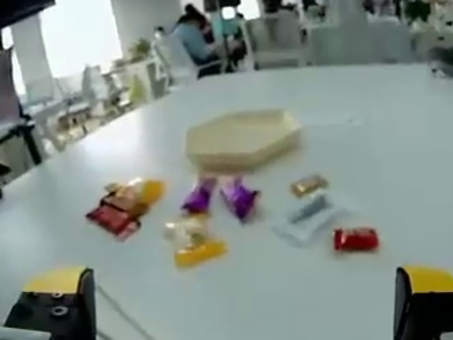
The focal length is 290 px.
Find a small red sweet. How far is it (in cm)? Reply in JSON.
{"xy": [360, 239], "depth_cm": 24.1}
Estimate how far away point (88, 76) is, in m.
3.132
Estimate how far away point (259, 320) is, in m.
0.194
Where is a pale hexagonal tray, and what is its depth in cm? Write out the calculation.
Pixel: (236, 140)
Edge pixels: (186, 145), (299, 137)
Size in pixels = √((299 - 186)² + (145 - 137)²) = 113 px
Physical size ≈ 19.6 cm
Distance = focal length · physical size / size in pixels = 290 · 19.6 / 113 = 50.3 cm
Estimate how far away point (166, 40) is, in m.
2.518
